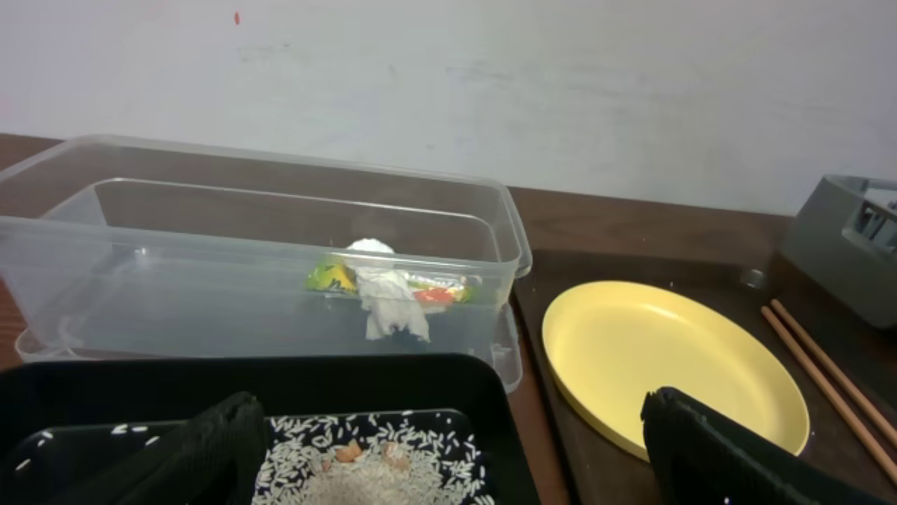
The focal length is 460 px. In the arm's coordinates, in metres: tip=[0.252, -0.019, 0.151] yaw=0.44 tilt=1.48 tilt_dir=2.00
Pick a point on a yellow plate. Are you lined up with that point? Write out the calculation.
Yellow plate: at (637, 341)
Where the gripper would land if lowered straight down: below the image
Offset right in the image ≈ 0.175 m
Offset up in the image ≈ 0.214 m
Image right, in the arm's axes = (cos(yaw), sin(yaw)) = (cos(0.44), sin(0.44)) = (0.905, 0.426)
Image up, in the arm's axes = (-sin(yaw), cos(yaw)) = (-0.426, 0.905)
Move = offset right * image right + offset up * image up = 0.175 * (0.905, 0.426) + 0.214 * (-0.426, 0.905) = (0.067, 0.268) m
New position = tip + move = (0.252, -0.019) + (0.067, 0.268) = (0.319, 0.249) m
Length of the move = sqrt(0.067^2 + 0.268^2) = 0.276 m
Lined up (within 0.02 m)? 0.276 >= 0.02, so no
